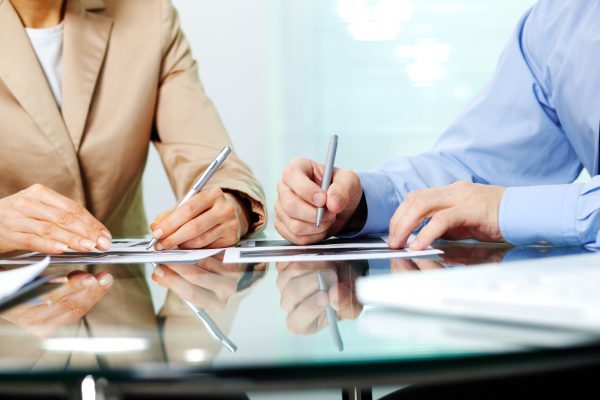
Q: Let me know the length of the document on table located at <319, 250>. Reply in plain English.
A: Approximately 0.24 m.
Q: From this vantage point, how far off is the document on table located at <319, 250>? Reply in plain English.
A: 1.24 m, roughly.
